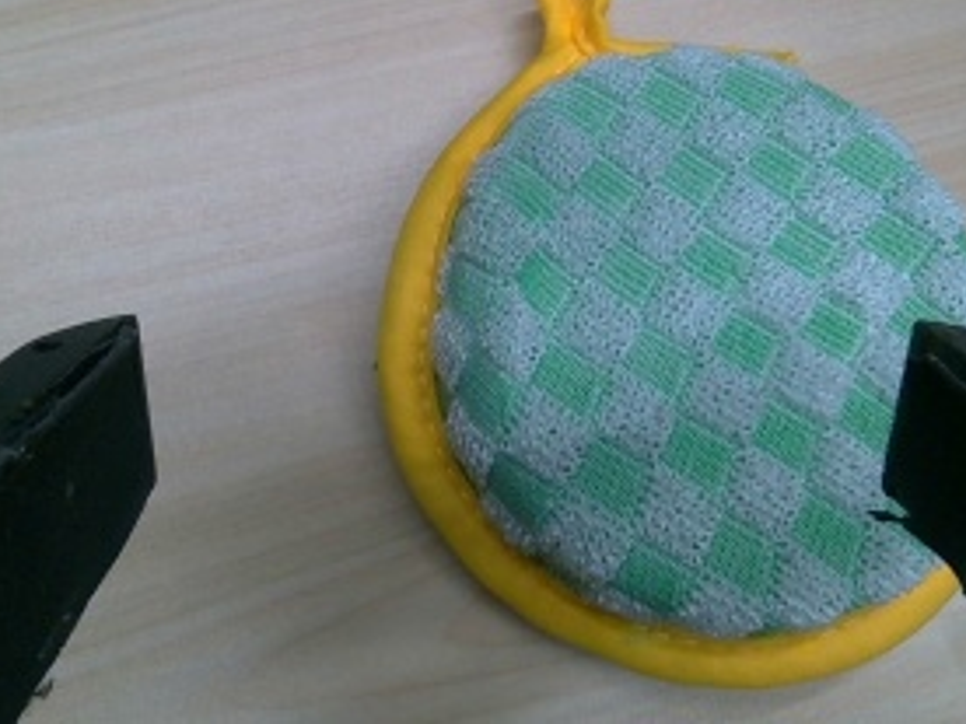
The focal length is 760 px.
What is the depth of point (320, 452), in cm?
14.7
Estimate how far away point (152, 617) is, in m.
0.137
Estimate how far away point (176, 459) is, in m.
0.144
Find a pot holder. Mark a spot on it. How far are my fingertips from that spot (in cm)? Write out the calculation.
Where the fingertips would meet: pixel (513, 355), depth ≈ 11.4 cm
Pot holder: pixel (680, 246), depth ≈ 13.2 cm
Ahead = object depth - fingertip depth = 13.2 - 11.4 = 1.8 cm
Right of the fingertips ≈ 3.1 cm
Down from the fingertips ≈ -1.8 cm
Total distance = √(ahead² + right² + down²) = √(1.8² + 3.1² + (-1.8)²) = 4.0 cm
